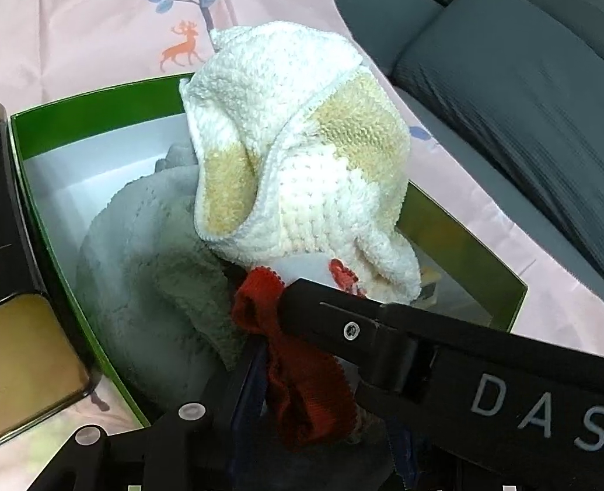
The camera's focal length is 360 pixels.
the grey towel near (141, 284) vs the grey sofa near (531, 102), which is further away grey sofa
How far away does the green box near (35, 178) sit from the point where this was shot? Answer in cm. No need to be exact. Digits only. 19
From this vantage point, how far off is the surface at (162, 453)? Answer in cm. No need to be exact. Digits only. 6
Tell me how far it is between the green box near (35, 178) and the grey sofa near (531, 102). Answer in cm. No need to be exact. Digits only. 69
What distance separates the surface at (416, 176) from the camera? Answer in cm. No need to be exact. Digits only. 40
